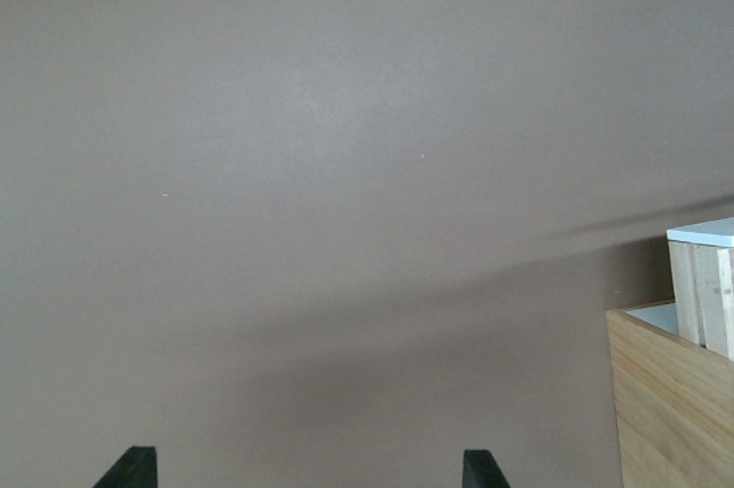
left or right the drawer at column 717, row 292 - Right.
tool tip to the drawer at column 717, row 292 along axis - 10.7 in.
